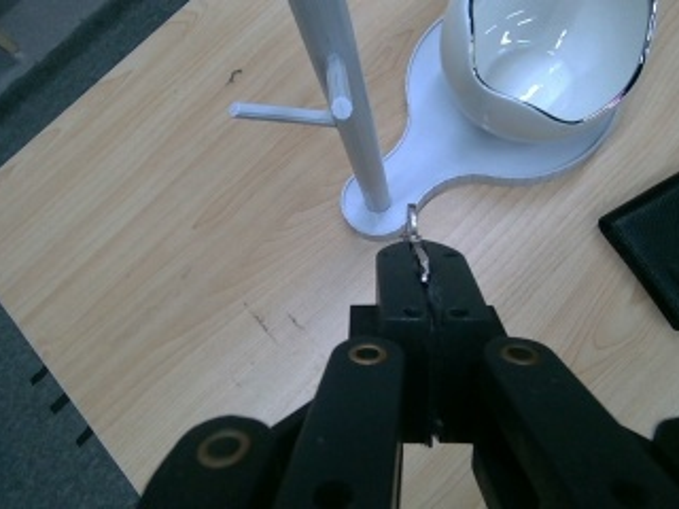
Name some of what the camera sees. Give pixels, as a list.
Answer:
- metal key ring (412,227)
- white peg stand (357,117)

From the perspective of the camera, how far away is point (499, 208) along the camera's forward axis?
1.134 feet

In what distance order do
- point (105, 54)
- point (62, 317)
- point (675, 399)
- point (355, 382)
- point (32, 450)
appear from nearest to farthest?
point (355, 382)
point (675, 399)
point (62, 317)
point (32, 450)
point (105, 54)

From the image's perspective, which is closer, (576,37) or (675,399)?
(675,399)

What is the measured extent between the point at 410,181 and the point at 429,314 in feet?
0.904

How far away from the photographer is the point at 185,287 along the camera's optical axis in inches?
14.63

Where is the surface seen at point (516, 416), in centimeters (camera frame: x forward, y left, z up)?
(6.0, -2.4, -2.2)

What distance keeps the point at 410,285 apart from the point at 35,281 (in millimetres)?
400

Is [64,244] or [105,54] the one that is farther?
[105,54]

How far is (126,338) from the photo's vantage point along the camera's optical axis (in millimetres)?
369

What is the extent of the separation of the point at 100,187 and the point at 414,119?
27.3 cm

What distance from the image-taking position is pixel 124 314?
0.373 meters

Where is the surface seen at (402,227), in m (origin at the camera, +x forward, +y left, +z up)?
(0.346, -0.048, 0.020)

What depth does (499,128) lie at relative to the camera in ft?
0.983

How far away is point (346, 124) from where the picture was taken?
22.8 cm

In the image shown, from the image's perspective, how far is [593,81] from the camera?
1.053 ft

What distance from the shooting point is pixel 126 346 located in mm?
367

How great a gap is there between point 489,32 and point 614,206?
0.523 ft
